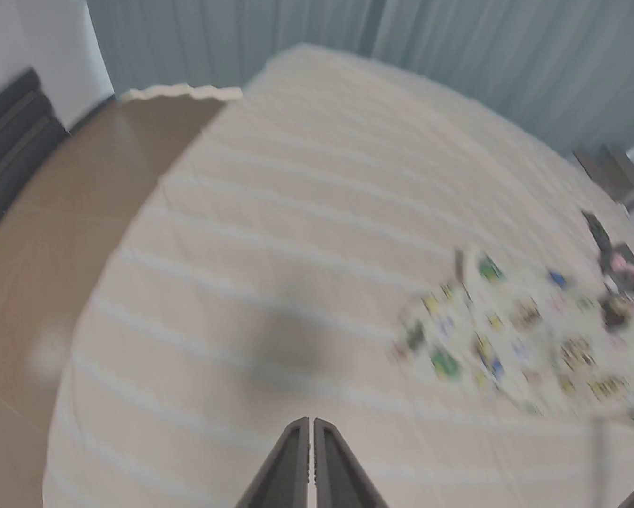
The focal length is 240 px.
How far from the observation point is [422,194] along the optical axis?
0.43 m

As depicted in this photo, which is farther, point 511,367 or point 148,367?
point 511,367

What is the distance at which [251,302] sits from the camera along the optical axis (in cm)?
27.1

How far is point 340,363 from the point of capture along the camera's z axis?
0.814ft

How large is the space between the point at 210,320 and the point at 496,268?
0.45 metres

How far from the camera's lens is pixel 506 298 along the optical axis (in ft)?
1.10

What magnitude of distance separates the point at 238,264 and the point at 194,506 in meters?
0.28

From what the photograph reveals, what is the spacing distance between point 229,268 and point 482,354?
1.172 ft

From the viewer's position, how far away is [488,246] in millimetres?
388

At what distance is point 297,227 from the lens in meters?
0.34

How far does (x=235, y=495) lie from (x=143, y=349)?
184mm

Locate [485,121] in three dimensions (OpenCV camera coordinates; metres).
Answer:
(0.624, -0.515, 0.766)

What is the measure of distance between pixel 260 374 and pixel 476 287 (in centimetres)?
33.4

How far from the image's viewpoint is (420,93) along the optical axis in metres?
0.76

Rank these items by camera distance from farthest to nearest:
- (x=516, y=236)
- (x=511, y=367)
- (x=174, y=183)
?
(x=516, y=236), (x=174, y=183), (x=511, y=367)

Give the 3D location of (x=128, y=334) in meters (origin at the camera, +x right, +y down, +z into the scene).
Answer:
(-0.220, 0.085, 0.226)

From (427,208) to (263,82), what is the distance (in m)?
0.57

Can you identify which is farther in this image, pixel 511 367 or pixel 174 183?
pixel 174 183

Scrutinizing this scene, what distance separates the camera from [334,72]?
715mm

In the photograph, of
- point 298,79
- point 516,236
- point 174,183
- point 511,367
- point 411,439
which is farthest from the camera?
point 298,79

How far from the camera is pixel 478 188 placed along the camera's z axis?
0.48 meters

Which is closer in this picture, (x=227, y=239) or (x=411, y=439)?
(x=411, y=439)

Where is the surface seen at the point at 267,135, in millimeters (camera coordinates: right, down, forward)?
(-95, -234, 458)
